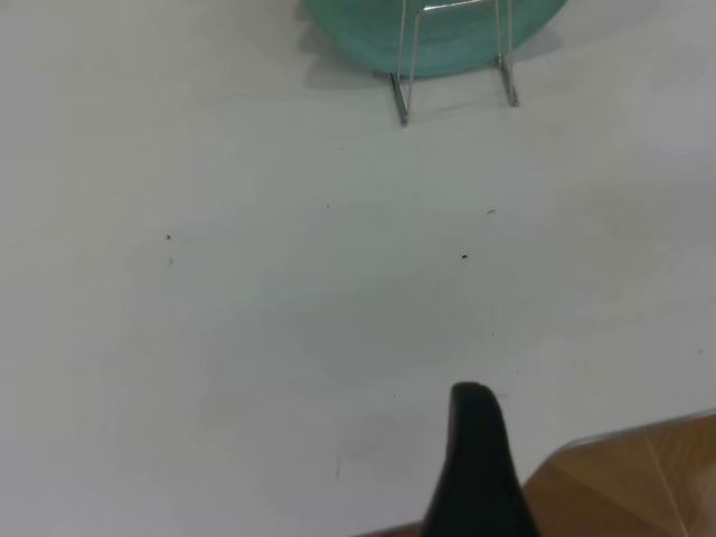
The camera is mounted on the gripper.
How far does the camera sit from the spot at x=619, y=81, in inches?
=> 20.4
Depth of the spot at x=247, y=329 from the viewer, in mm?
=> 464
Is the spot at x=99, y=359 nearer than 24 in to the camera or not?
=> yes
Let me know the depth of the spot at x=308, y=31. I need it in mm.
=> 572
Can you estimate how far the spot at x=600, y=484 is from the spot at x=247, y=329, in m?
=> 0.877
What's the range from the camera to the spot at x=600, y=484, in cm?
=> 114.1
